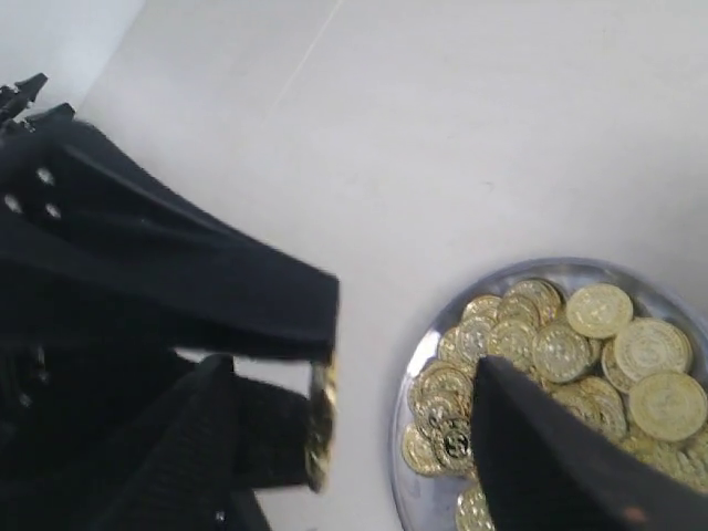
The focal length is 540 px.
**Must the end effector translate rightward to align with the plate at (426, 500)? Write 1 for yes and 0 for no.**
1

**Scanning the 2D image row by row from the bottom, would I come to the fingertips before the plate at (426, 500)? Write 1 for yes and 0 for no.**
0.

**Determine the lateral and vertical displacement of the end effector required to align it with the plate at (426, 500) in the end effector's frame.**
Right 1.9 in / down 7.5 in.

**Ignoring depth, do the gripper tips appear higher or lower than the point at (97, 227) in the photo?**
Lower.

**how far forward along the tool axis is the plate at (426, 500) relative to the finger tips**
Roughly 6.2 in.

